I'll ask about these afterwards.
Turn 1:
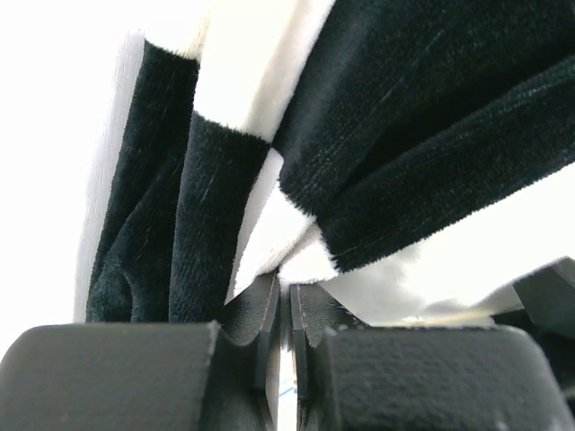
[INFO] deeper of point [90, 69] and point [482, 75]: point [90, 69]
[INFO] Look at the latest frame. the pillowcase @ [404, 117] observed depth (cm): 10.6
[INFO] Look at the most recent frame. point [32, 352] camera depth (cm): 3.2
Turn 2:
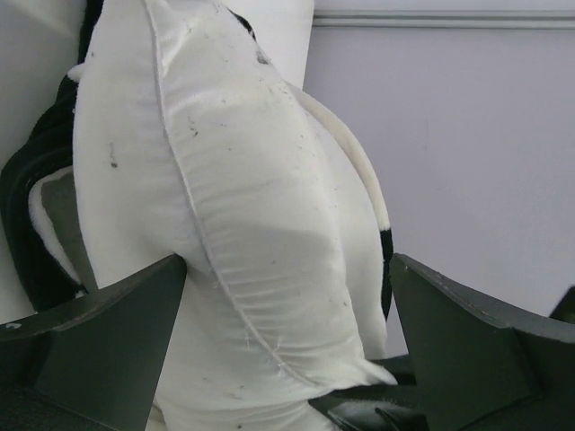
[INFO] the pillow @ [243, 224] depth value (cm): 13.9
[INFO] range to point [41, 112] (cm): 22.3
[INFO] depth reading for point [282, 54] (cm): 64.0
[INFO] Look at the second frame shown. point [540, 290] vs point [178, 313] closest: point [178, 313]
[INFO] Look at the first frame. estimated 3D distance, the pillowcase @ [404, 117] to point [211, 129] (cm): 5.8
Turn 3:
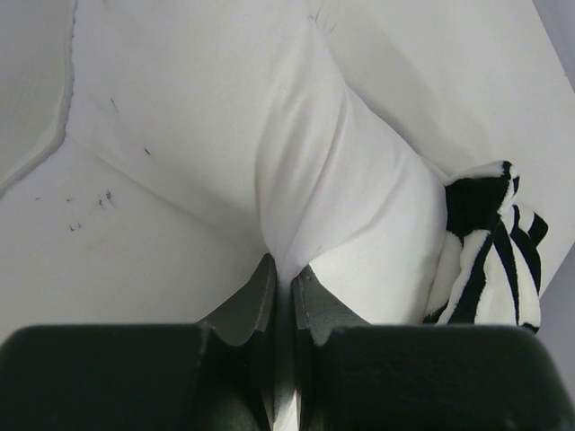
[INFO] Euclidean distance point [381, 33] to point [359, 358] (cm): 41.6
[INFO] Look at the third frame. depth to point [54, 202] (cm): 28.0
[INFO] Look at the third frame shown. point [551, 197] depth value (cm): 68.5
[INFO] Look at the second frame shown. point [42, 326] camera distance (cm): 7.5
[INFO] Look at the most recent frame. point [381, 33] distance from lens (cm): 37.7
